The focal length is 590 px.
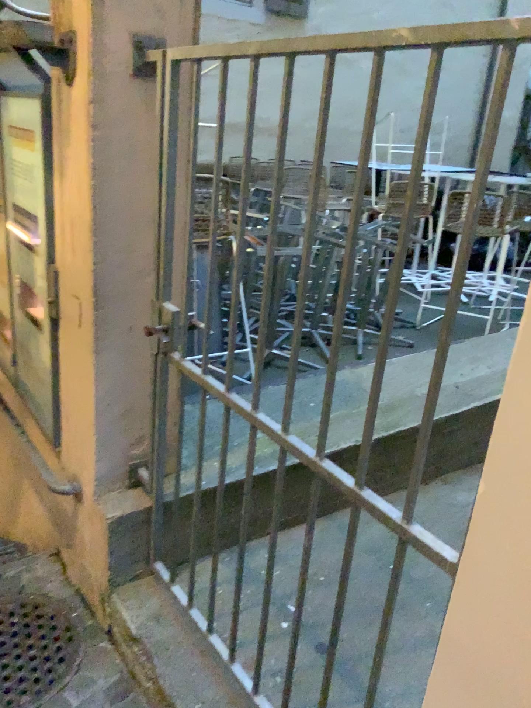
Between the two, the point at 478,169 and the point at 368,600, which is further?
the point at 368,600

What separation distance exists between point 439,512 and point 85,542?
5.05 feet

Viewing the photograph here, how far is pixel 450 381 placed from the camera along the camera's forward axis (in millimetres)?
3182

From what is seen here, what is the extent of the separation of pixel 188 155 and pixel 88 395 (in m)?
0.85

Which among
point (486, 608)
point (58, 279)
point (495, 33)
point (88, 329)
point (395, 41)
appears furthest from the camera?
point (58, 279)

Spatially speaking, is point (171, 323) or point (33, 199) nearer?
point (171, 323)

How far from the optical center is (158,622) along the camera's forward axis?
195 cm

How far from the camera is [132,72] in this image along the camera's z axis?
65.2 inches

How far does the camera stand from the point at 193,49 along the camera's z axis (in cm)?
143

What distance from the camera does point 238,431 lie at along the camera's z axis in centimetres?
239

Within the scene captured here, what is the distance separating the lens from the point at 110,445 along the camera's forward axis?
2.02 metres

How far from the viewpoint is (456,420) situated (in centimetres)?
320

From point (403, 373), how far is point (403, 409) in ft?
1.54

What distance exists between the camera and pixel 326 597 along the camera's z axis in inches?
82.4

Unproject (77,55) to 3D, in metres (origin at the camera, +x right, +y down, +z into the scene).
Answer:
(-0.52, -0.81, 1.63)

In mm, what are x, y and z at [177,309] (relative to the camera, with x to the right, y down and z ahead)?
(-271, -113, 1813)

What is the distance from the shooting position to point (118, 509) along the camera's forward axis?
6.85ft

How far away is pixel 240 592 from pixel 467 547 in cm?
143

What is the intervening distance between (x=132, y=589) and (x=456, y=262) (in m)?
1.66

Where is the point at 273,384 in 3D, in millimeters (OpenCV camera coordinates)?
(49, 201, 3086)

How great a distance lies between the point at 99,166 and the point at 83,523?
4.18ft

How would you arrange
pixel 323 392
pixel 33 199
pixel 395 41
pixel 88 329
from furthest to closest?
1. pixel 33 199
2. pixel 88 329
3. pixel 323 392
4. pixel 395 41

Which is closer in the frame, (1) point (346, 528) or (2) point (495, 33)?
(2) point (495, 33)
